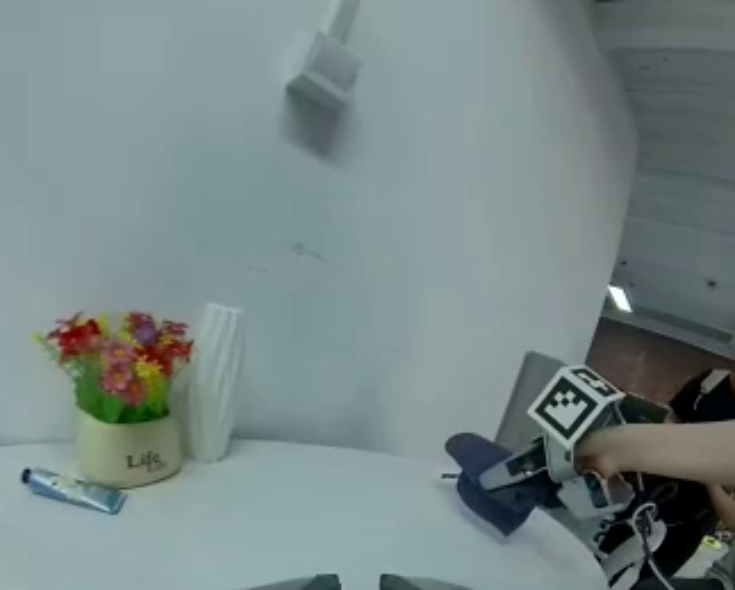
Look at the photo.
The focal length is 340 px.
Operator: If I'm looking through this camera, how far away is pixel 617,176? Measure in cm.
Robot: Looks like 162.5 centimeters.
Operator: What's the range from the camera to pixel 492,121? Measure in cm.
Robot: 83.1 centimeters.
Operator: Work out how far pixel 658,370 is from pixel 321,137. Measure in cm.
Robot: The distance is about 573.3 centimeters.
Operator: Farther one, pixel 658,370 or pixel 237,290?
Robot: It would be pixel 658,370.
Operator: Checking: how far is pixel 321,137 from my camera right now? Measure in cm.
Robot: Approximately 55.2 centimeters.
